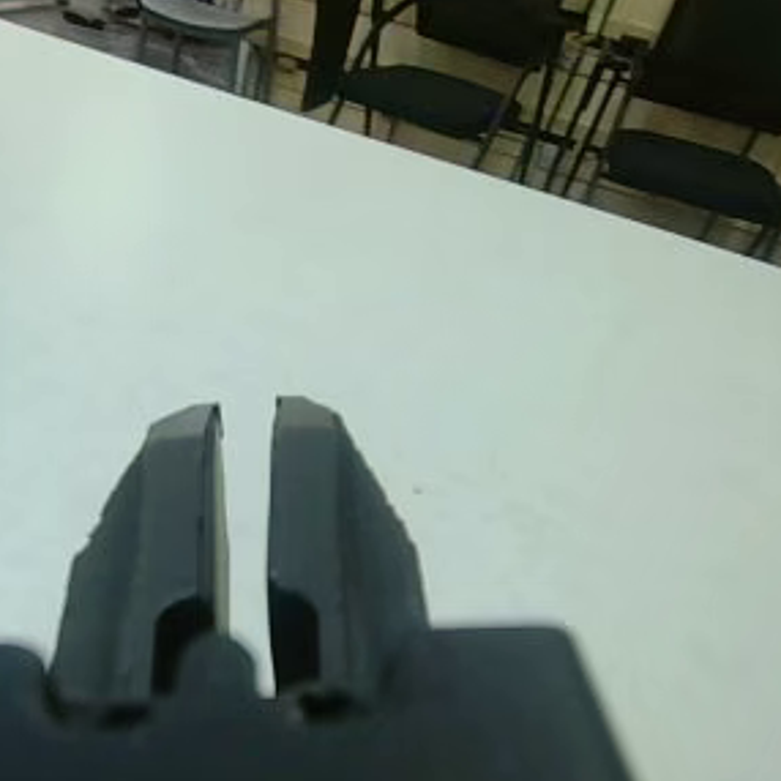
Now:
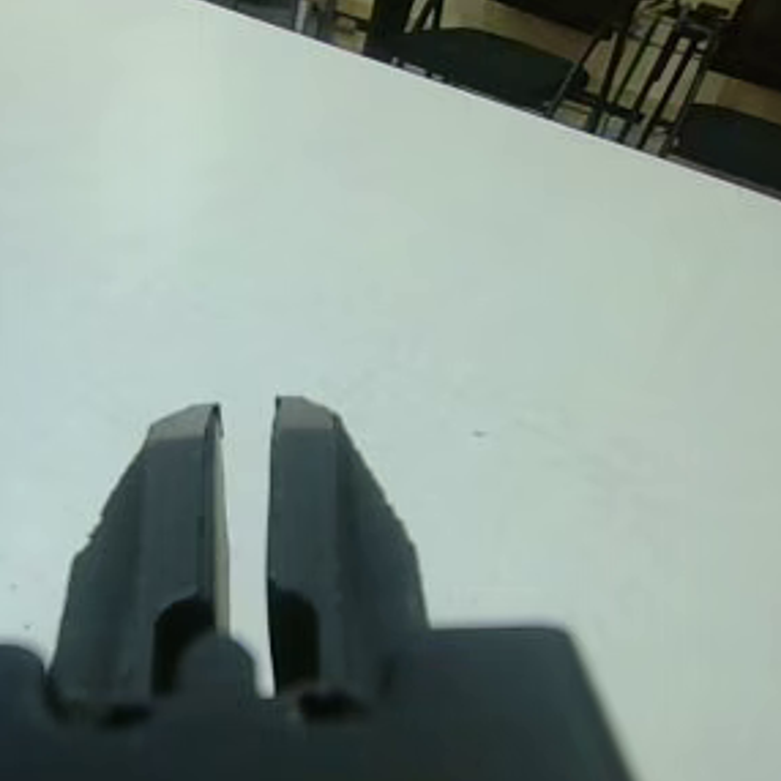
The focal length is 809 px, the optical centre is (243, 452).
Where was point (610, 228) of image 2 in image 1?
[536, 276]
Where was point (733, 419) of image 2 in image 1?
[650, 461]
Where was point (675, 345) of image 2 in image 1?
[597, 391]
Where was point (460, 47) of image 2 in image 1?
[397, 85]
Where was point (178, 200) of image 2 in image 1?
[129, 274]
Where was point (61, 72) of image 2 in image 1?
[11, 147]
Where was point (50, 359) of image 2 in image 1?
[14, 445]
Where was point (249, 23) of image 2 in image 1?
[190, 84]
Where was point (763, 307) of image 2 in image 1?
[678, 347]
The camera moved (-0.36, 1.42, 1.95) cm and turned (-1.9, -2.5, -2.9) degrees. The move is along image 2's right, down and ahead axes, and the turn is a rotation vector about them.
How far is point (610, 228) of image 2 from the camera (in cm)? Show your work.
Match in image 1: (536, 276)
Lens distortion: small
Corrected for the turn = (536, 276) rotated by (1.9, 2.5, 2.9) degrees = (589, 261)
Disparity in y = 261 − 228 = 33 px
Pixels from centre = 261 − 452 = -191 px
Depth = (focal length × move down − pixels from centre × move ahead) ÷ disparity = (809 × 1.42 − (-191) × 1.95) ÷ 33 = (1148.78 − (-372.45)) ÷ 33 = 1521.23 ÷ 33 = 46.1 cm
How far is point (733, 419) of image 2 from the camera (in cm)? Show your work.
Match in image 1: (650, 461)
Lens distortion: small
Corrected for the turn = (650, 461) rotated by (1.9, 2.5, 2.9) degrees = (695, 456)
Disparity in x = 695 − 733 = -38 px
Pixels from centre = 695 − 243 = 452 px
Depth = (focal length × move right − pixels from centre × move ahead) ÷ disparity = (809 × (-0.36) − 452 × 1.95) ÷ (-38) = (-291.24 − 881.4) ÷ (-38) = -1172.64 ÷ (-38) = 30.9 cm
